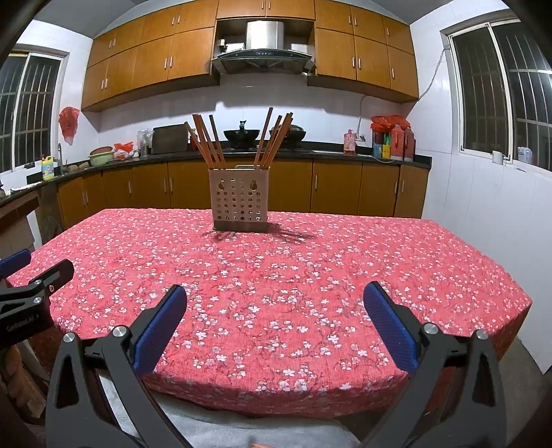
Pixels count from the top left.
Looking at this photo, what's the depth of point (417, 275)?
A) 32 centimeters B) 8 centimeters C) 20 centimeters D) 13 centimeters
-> A)
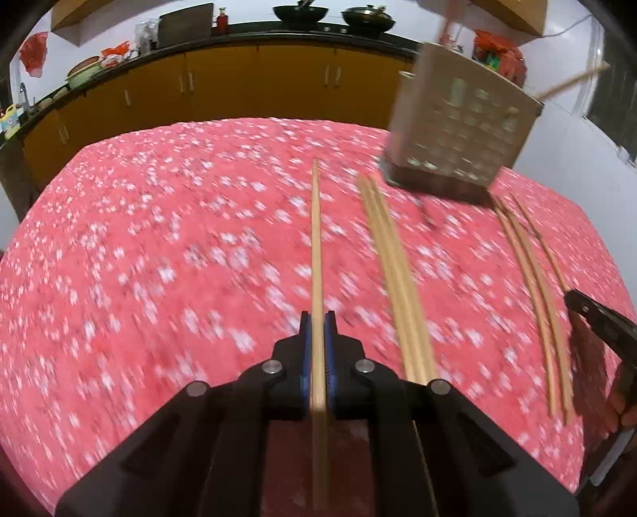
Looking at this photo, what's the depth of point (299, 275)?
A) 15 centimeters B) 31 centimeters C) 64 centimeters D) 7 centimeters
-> A)
